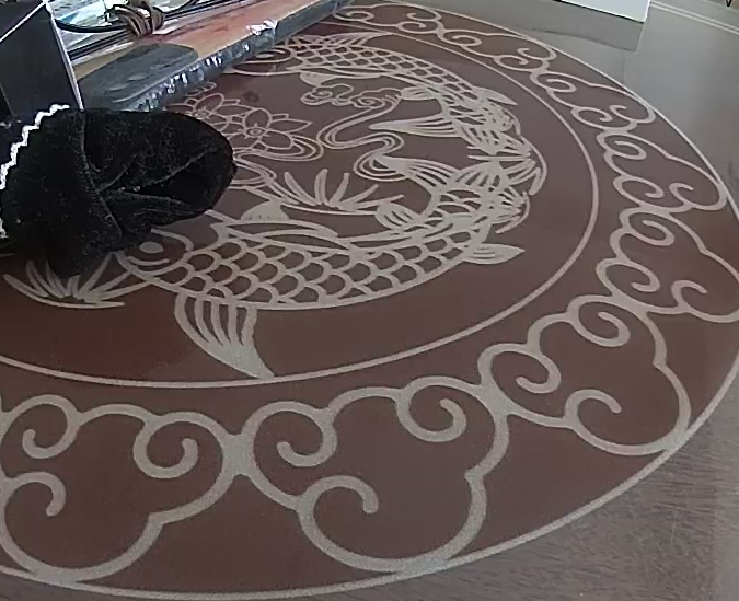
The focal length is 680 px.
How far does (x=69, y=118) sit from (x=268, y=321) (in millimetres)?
71

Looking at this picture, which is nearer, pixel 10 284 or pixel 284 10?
pixel 10 284

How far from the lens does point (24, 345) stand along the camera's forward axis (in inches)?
6.14

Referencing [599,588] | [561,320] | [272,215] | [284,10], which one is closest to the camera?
[599,588]

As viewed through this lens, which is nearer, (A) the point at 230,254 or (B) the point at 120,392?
(B) the point at 120,392

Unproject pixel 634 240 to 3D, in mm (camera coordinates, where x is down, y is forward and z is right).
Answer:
(-21, 198, 82)

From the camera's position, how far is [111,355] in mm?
154

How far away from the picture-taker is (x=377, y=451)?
0.451ft

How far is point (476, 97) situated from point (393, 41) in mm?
66

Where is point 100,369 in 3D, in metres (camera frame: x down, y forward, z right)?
(0.015, 0.151, -0.064)

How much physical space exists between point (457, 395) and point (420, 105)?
0.142 m

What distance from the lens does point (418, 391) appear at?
0.150 meters

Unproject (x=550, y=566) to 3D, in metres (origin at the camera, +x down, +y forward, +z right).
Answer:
(0.050, 0.120, 0.036)

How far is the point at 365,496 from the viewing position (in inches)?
5.10

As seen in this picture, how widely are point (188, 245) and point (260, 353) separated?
4.7 cm

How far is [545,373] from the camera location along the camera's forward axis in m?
0.156

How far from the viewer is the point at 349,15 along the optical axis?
1.080ft

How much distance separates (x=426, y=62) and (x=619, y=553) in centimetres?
22.6

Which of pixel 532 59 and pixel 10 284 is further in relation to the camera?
pixel 532 59

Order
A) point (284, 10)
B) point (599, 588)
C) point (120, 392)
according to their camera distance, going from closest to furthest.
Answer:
point (599, 588)
point (120, 392)
point (284, 10)

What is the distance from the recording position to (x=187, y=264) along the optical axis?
179mm

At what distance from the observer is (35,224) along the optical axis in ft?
0.488

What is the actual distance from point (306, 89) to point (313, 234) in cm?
9.6
